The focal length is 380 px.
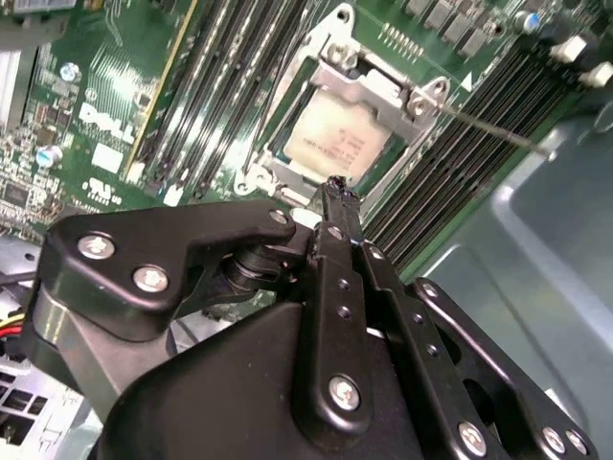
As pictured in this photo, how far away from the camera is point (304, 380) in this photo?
6.5cm

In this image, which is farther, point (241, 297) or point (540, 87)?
point (540, 87)

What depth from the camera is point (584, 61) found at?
157 mm

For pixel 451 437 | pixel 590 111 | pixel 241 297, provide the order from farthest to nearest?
pixel 590 111, pixel 241 297, pixel 451 437

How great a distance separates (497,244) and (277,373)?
0.161 meters

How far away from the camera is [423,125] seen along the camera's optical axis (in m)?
0.186

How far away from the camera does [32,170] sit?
0.194 meters

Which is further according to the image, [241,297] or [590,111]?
[590,111]

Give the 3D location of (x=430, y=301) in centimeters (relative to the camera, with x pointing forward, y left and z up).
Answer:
(11.4, -3.8, -2.2)

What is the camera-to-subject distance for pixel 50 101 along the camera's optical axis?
0.578 ft

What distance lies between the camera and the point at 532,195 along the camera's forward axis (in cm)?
19.1

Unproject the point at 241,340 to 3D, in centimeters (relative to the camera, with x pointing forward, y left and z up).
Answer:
(7.2, 1.2, -2.1)

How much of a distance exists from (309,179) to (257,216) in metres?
0.089

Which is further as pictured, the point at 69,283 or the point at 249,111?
the point at 249,111

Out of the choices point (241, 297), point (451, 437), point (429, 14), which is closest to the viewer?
point (451, 437)

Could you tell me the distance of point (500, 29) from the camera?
0.165 meters

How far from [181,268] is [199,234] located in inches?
0.56

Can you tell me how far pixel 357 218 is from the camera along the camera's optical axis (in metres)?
0.148

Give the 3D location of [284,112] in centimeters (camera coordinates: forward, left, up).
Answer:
(18.1, 1.0, 5.5)

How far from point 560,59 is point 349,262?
0.134 metres

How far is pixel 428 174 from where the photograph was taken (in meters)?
0.201

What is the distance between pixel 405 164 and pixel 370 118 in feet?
0.114
